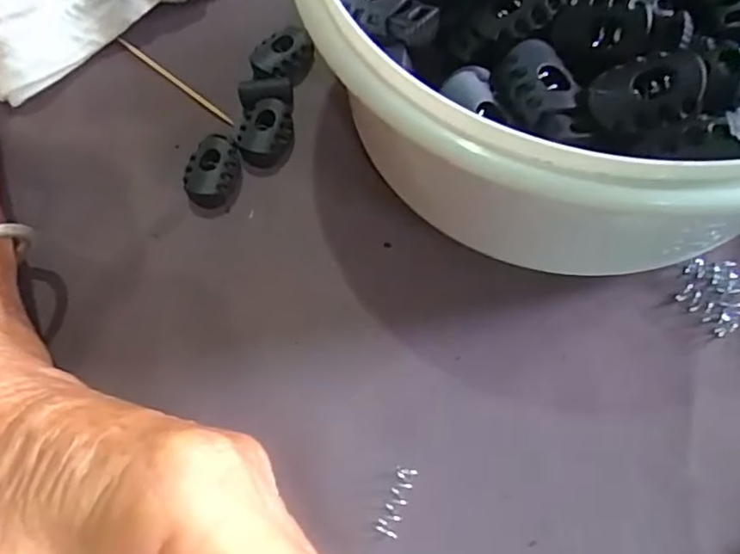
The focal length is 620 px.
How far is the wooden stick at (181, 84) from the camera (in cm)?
22.4
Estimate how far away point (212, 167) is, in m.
0.200
